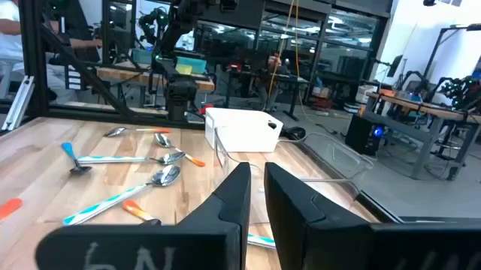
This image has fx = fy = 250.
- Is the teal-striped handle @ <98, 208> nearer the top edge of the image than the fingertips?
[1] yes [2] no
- 2
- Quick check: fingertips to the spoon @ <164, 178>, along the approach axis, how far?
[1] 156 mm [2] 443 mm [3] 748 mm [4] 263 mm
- 4
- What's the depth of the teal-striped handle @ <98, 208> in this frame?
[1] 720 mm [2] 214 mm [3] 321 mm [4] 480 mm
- 3
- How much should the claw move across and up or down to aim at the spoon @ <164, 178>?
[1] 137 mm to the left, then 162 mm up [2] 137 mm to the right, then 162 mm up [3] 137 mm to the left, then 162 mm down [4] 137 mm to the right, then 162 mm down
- 3
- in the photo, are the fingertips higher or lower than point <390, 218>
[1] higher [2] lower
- 1
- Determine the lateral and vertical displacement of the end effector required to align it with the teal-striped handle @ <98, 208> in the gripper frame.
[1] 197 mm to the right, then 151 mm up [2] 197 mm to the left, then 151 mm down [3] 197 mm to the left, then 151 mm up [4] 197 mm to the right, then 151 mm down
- 2
